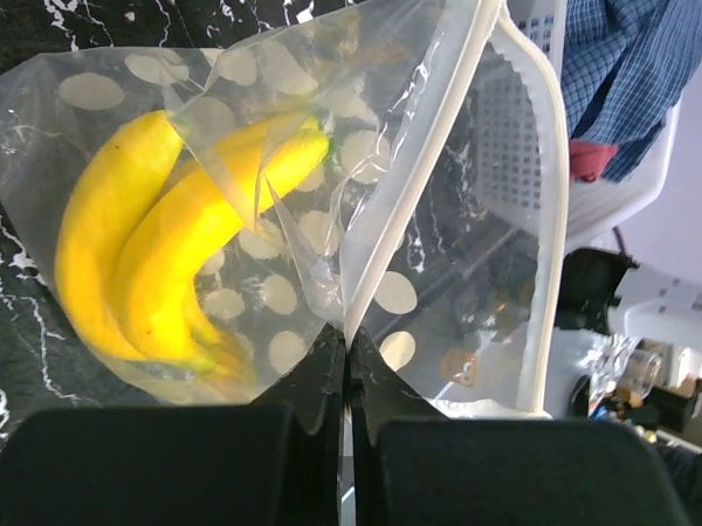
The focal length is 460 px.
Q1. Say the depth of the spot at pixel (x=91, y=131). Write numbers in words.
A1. twenty-six centimetres

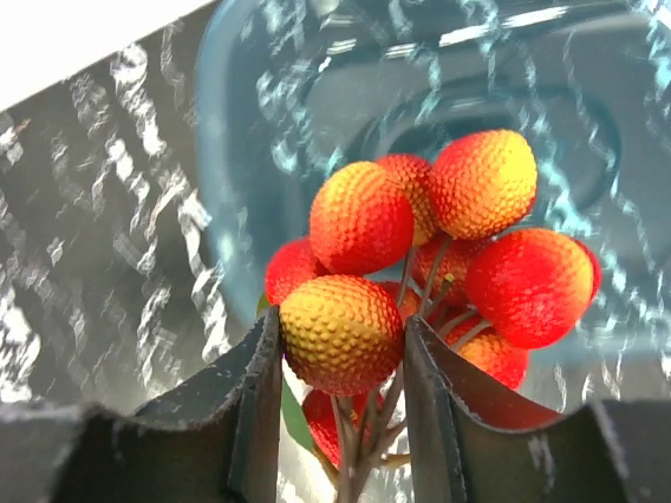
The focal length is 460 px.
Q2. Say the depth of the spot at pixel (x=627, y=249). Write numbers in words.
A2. thirty-two centimetres

